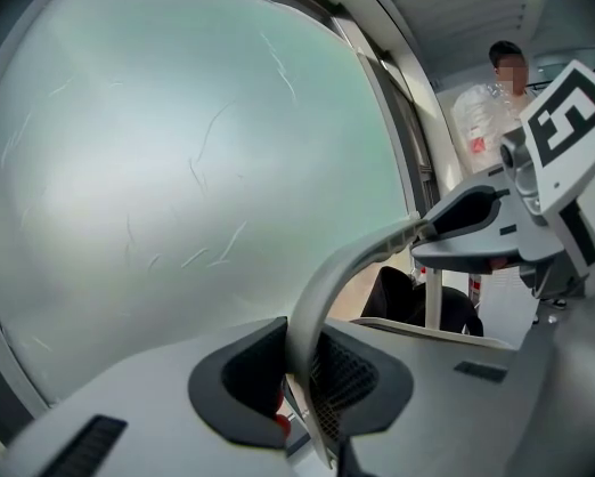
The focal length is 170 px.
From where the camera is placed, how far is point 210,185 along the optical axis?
29.1 centimetres

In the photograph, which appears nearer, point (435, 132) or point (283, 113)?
point (283, 113)

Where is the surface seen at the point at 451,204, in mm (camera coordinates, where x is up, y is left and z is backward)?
(32, -151, -134)

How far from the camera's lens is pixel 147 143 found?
21.5 cm

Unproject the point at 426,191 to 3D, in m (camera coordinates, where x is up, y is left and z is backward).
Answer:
(0.425, -1.185, -1.339)

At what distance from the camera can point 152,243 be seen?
22.9 centimetres

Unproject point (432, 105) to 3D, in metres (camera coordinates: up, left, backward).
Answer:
(1.321, -1.371, -1.203)

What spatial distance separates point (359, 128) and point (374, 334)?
0.826m

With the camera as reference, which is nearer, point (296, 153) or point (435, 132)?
point (296, 153)

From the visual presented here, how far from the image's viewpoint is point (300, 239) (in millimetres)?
425

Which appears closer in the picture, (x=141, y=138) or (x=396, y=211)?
(x=141, y=138)

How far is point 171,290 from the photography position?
0.804ft

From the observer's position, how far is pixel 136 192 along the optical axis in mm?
211

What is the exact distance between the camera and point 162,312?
233mm

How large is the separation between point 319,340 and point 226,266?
26.7 cm

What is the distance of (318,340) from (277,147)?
41.4cm

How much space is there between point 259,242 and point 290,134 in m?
0.298

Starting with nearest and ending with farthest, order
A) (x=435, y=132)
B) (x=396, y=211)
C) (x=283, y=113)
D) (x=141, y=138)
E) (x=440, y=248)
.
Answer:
(x=440, y=248) → (x=141, y=138) → (x=283, y=113) → (x=396, y=211) → (x=435, y=132)

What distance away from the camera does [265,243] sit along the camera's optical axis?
0.362 m

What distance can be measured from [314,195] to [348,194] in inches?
6.67

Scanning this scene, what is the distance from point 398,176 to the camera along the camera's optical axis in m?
0.930

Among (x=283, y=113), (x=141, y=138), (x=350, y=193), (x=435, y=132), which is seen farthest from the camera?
(x=435, y=132)

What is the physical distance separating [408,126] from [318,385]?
1725 millimetres
